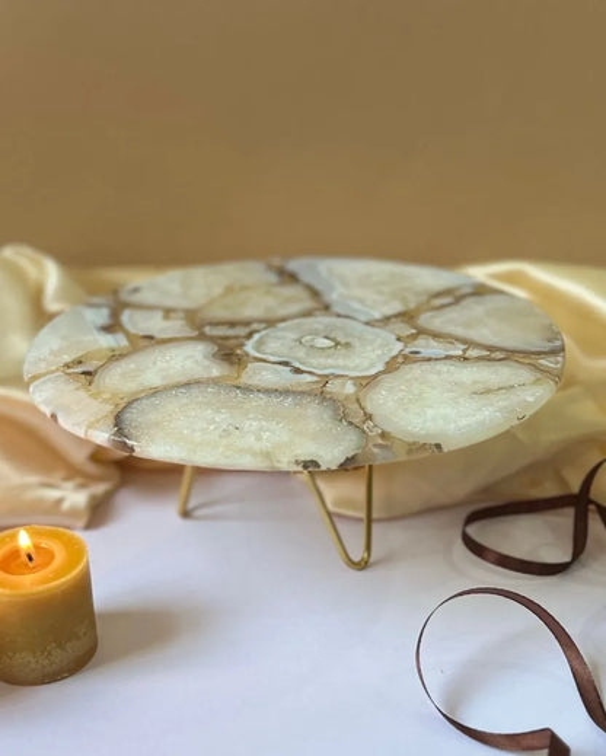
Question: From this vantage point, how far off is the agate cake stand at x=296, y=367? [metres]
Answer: roughly 0.860 meters

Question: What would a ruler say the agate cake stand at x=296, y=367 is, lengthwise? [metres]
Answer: roughly 0.295 meters

